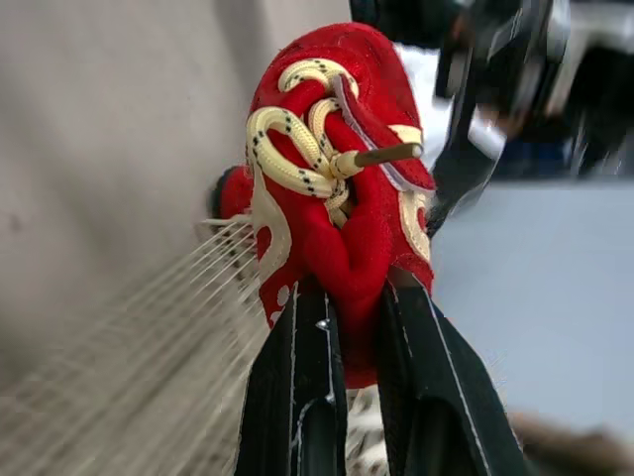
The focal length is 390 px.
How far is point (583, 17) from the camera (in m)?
0.182
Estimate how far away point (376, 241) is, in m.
0.079
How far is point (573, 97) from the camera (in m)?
0.205
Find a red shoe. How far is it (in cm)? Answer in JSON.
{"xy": [347, 61], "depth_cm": 11.5}
